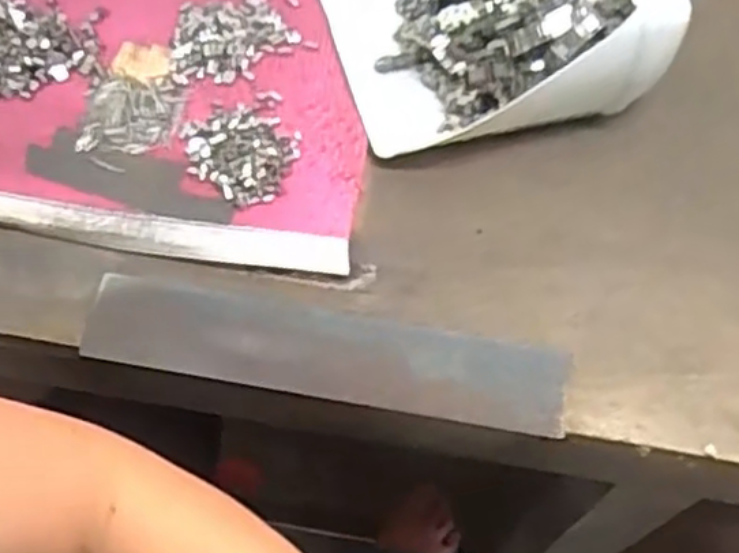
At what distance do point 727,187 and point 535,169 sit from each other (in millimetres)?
106

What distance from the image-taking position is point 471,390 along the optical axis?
440 millimetres

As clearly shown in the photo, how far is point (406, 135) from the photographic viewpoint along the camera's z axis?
0.505 metres

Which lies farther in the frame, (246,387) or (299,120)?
(299,120)

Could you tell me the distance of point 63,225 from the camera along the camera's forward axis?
1.559 ft

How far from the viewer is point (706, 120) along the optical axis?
0.517 m

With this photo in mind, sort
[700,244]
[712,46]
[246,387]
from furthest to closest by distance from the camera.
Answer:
1. [712,46]
2. [700,244]
3. [246,387]

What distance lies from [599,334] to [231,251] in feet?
0.659

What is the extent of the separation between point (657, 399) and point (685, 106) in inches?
7.01

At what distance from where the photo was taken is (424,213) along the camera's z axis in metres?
0.493

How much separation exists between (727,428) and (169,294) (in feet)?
0.970

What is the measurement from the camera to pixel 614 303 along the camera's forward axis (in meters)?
0.474

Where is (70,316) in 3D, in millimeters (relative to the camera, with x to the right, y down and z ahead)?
(-159, 22, 458)

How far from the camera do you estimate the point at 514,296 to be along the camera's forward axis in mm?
470

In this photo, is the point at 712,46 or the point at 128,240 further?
the point at 712,46

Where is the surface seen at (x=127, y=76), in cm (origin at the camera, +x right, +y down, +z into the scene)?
(-14.2, -11.6, 51.9)

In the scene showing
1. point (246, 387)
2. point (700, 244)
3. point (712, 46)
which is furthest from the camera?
point (712, 46)

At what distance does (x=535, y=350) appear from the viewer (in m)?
0.453

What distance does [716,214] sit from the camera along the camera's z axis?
493mm

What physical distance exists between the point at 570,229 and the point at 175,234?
0.217 metres

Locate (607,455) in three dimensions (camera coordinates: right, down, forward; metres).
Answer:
(0.123, 0.094, 0.451)

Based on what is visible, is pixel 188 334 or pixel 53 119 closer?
pixel 188 334

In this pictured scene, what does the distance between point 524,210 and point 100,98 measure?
25.1 centimetres
